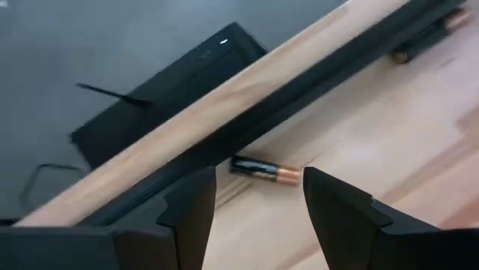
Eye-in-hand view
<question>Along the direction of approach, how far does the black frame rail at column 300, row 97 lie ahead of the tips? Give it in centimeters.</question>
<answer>6 centimeters or so.</answer>
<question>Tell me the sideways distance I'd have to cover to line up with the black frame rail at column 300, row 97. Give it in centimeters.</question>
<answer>Close to 3 centimeters to the right.</answer>
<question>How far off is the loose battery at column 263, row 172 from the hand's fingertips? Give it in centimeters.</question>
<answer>That's about 6 centimeters.</answer>
